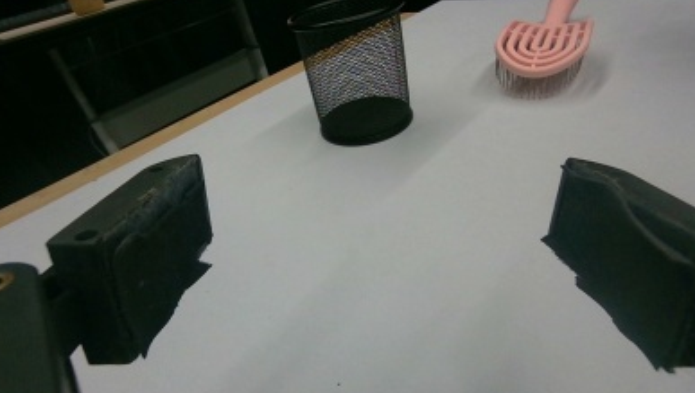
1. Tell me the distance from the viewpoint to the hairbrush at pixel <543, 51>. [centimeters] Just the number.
32.3
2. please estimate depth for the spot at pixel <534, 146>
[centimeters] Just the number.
27.3
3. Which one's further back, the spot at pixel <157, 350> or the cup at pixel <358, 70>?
cup at pixel <358, 70>
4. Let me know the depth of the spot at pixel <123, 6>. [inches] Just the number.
39.3
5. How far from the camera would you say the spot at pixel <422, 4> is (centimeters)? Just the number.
143.5
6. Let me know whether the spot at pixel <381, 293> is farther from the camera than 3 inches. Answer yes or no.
Yes
